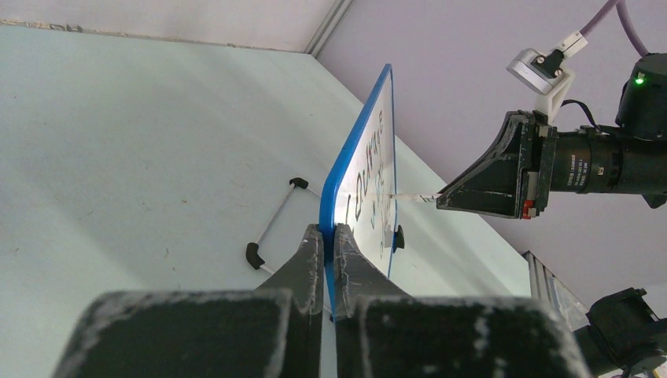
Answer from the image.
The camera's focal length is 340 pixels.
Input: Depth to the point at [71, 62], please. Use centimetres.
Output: 34.6 centimetres.
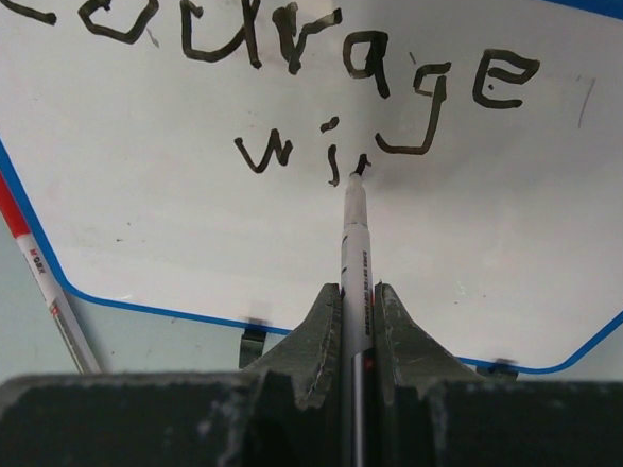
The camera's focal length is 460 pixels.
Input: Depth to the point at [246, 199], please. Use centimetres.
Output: 19.7 centimetres.
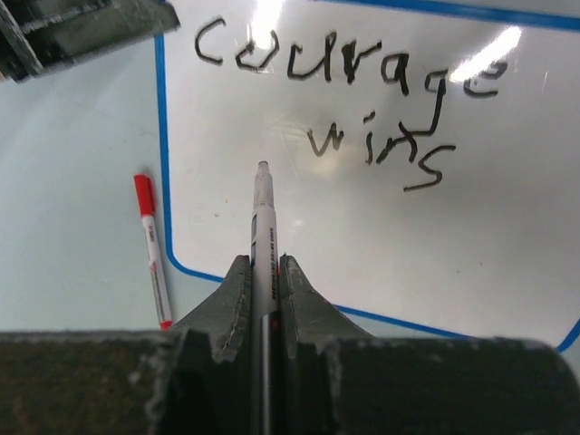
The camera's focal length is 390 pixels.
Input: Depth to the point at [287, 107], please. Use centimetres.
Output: 23.1 centimetres.
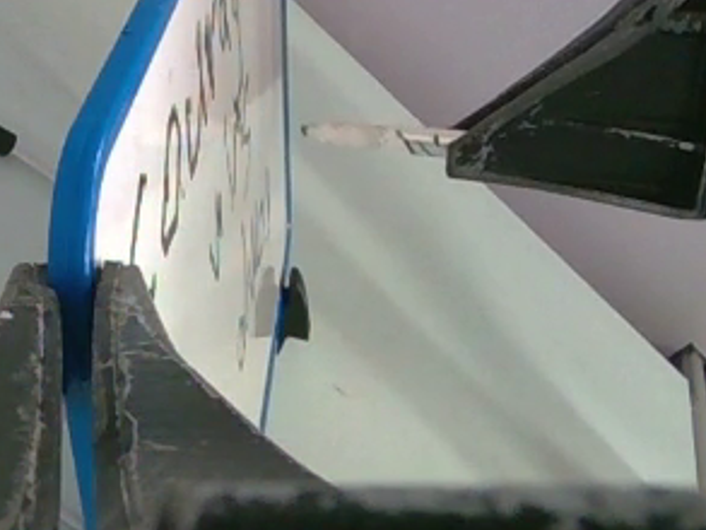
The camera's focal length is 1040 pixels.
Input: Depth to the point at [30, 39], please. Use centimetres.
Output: 48.5 centimetres.
